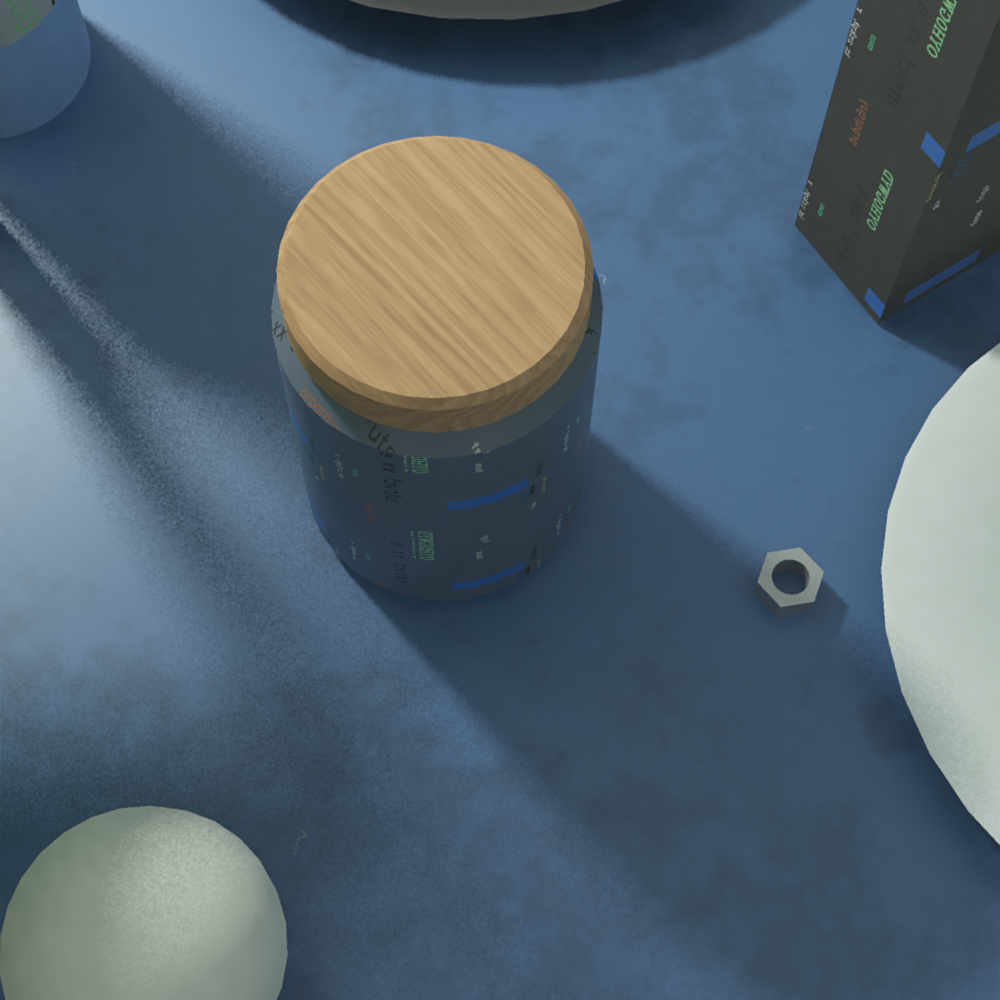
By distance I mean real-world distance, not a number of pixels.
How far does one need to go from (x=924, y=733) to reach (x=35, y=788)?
23.3 cm

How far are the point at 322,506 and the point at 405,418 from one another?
0.268ft

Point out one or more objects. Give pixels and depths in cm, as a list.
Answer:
- nut (796, 566): 51.1 cm

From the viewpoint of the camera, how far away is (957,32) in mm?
434

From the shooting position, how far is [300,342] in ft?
1.35

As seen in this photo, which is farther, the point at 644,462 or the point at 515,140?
the point at 515,140

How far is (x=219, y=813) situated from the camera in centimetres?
48.7

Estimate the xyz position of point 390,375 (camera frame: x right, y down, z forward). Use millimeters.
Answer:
(-24, -27, 407)

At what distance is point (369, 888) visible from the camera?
47.9cm

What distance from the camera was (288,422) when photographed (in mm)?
533

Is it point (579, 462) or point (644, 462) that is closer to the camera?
point (579, 462)

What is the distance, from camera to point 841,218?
531 millimetres

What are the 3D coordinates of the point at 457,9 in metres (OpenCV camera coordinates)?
(-0.013, -0.149, 0.566)

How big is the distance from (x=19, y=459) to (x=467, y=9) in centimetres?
19.1

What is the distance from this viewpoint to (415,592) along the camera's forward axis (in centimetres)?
50.1

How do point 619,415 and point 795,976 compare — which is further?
point 619,415

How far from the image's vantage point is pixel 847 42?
0.48 metres

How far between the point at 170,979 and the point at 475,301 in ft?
0.54
